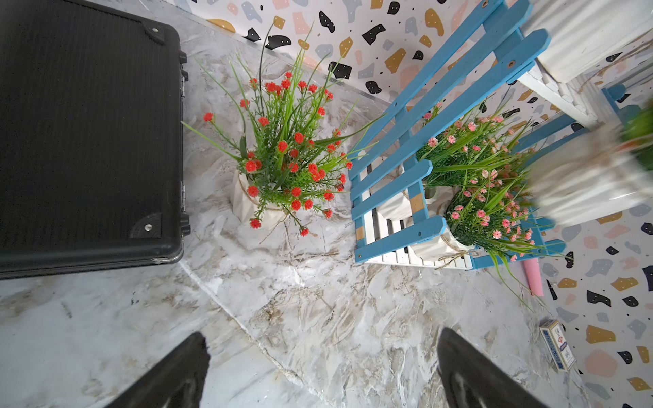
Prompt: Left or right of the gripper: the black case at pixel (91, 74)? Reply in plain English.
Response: Left, as far as I can tell.

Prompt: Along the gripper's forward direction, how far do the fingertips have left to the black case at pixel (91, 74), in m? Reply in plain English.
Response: Still 0.217 m.

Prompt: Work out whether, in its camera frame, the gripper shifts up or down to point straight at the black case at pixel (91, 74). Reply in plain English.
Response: In the picture, up.

